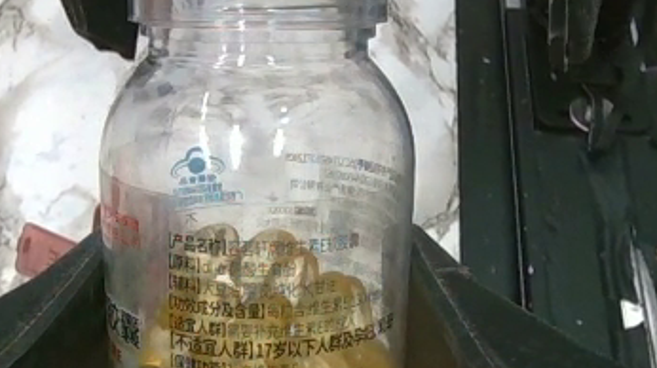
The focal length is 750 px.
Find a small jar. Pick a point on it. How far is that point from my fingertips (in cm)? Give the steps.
Where the fingertips would meet: pixel (263, 245), depth ≈ 14.9 cm
Small jar: pixel (259, 141), depth ≈ 10.0 cm
Ahead = object depth − fingertip depth = 10.0 − 14.9 = -4.9 cm
Right of the fingertips ≈ 0.1 cm
Down from the fingertips ≈ -2.0 cm
Distance = √(ahead² + right² + down²) = √((-4.9)² + 0.1² + (-2.0)²) = 5.3 cm
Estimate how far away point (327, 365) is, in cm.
10.5
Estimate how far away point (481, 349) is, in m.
0.085
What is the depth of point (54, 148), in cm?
45.9
